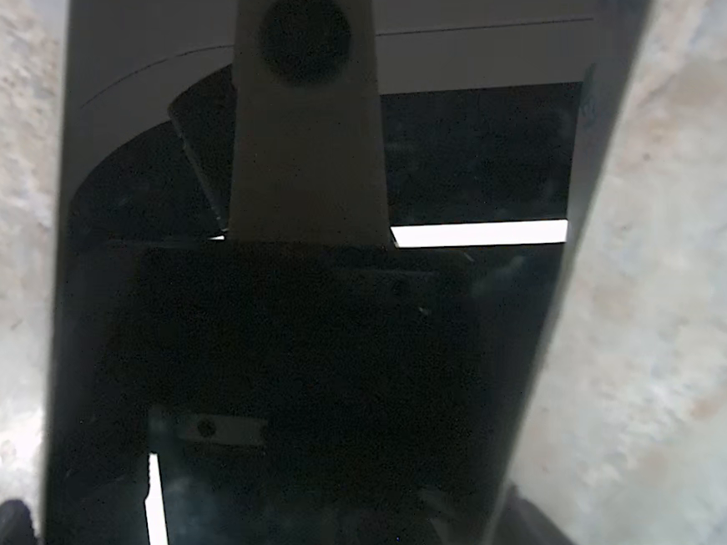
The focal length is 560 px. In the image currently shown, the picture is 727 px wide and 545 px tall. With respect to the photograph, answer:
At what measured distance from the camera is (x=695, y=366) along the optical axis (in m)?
0.10

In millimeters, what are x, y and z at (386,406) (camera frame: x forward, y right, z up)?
(85, 2, -18)

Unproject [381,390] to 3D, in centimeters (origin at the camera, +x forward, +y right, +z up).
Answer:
(8.4, 0.2, -1.5)

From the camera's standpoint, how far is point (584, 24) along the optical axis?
69mm

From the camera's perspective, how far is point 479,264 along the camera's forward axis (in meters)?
0.08

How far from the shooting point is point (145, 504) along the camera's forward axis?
8.8 centimetres

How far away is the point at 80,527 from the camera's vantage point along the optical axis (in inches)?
3.48

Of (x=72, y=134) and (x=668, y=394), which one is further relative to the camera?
(x=668, y=394)

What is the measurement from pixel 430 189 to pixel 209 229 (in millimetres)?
29

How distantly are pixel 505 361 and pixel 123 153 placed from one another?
59 millimetres

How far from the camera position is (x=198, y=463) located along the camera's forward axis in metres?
0.09

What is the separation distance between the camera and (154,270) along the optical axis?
0.07 metres

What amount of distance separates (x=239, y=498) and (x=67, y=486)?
27mm

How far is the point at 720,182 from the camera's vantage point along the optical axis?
0.09 meters

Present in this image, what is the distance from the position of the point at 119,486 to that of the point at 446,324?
0.181ft

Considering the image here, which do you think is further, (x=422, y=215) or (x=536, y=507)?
(x=536, y=507)

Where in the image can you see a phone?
(320, 265)

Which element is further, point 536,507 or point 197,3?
point 536,507
